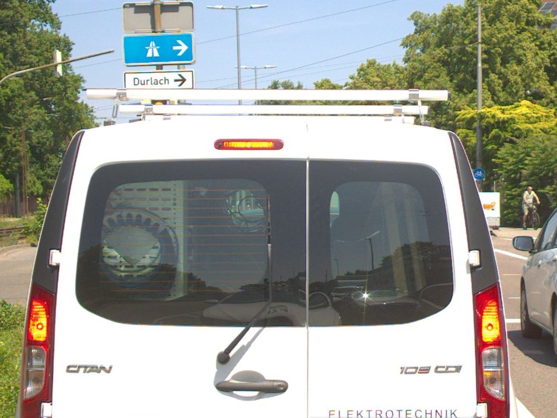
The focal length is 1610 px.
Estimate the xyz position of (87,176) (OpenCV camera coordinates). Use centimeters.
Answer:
(-63, -11, 538)

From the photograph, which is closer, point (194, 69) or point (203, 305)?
point (203, 305)

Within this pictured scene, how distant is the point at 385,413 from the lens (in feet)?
17.2

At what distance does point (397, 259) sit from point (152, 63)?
71.1ft

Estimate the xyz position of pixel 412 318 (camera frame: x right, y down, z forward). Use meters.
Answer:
(0.44, 0.35, 5.25)

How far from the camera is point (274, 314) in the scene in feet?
17.0

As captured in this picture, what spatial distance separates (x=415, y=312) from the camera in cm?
553

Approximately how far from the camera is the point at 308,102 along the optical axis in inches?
214

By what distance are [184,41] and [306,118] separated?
21090 millimetres

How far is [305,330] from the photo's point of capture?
5246 millimetres

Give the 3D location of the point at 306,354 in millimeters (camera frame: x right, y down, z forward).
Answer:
(89, 470, 5255)

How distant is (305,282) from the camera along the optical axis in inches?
207

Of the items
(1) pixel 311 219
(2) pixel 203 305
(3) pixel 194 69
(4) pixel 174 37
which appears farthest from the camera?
(3) pixel 194 69

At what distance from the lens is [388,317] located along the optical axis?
17.5 ft

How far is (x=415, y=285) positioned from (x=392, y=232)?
264mm

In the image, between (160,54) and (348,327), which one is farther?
(160,54)

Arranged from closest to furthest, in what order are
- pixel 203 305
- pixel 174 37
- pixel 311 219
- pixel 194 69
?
pixel 311 219
pixel 203 305
pixel 174 37
pixel 194 69

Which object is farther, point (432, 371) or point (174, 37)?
point (174, 37)

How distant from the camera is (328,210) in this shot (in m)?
5.29

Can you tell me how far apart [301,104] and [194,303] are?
0.78 meters

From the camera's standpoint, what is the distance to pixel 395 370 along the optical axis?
17.2ft

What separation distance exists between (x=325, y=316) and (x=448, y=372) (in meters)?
0.45

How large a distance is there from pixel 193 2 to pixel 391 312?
24.3 m
